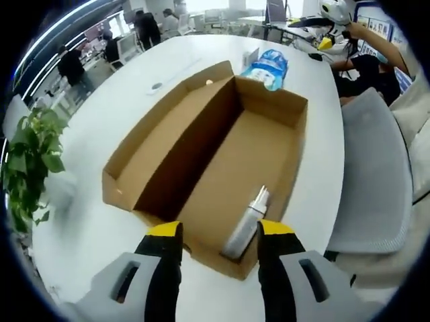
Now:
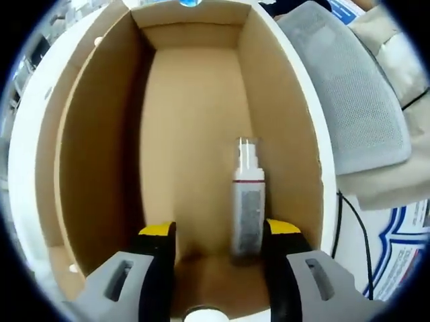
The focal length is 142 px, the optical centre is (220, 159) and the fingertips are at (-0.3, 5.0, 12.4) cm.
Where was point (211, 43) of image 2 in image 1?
[278, 119]
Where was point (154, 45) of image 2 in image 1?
[244, 106]
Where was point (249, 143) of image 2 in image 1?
[266, 190]
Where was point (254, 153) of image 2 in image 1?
[267, 197]
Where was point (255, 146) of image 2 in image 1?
[270, 194]
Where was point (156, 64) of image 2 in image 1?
[241, 118]
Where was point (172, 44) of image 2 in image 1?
[254, 110]
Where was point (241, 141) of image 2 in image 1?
[263, 188]
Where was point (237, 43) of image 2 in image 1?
[294, 126]
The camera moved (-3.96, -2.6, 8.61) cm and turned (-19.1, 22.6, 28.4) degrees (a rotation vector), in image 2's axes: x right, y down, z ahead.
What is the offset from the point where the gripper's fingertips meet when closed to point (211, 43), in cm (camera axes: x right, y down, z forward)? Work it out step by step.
In image 1: (278, 119)
Lens distortion: too large to triangulate
Depth by eye: about 15.9 cm
Right of the camera: about -1.4 cm
Down from the camera: about -17.4 cm
Offset = (right, down, depth) - fingertips = (-1.4, -17.4, 15.9) - (-0.3, 5.0, 12.4) = (-1.1, -22.4, 3.5) cm
Between the fingers? no
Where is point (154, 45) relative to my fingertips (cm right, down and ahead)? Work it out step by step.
In image 1: (244, 106)
Lens distortion: too large to triangulate
Depth by eye: about 14.3 cm
Right of the camera: about -9.8 cm
Down from the camera: about -17.0 cm
Offset = (right, down, depth) - fingertips = (-9.8, -17.0, 14.3) - (-0.3, 5.0, 12.4) = (-9.5, -22.0, 1.9) cm
Between the fingers? no
